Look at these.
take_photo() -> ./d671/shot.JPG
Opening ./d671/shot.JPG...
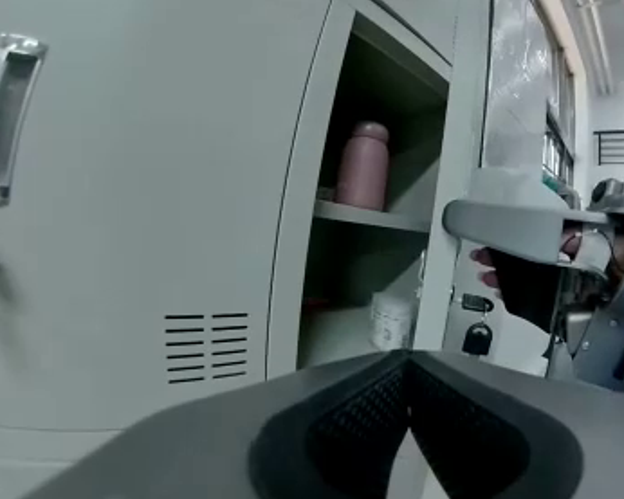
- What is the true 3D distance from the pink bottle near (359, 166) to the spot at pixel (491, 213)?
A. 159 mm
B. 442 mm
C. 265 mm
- C
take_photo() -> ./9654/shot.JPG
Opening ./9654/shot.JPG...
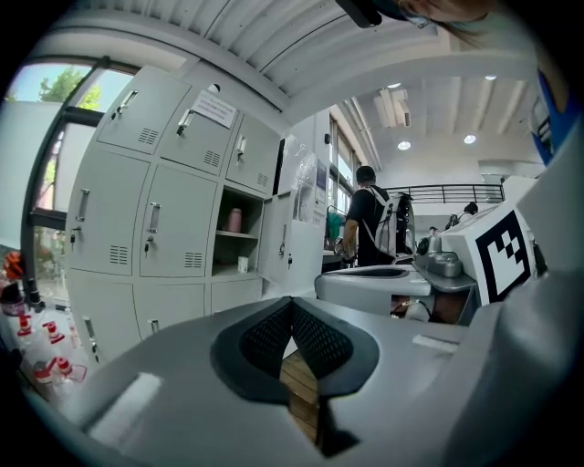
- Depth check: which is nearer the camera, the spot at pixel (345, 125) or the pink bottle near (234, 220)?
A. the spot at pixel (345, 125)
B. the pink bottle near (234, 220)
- B
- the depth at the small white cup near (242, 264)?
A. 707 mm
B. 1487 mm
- A
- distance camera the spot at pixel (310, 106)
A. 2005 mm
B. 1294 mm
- B
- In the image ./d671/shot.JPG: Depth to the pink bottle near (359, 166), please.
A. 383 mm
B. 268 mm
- A
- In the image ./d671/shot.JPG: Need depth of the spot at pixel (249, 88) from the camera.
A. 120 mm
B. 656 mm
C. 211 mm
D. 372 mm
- C
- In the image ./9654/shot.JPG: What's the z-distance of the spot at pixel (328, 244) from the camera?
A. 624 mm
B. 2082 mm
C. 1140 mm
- B
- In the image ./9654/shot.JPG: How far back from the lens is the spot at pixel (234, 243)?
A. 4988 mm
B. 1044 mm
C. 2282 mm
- B
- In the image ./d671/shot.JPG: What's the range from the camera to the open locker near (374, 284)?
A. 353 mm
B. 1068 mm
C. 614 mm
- C
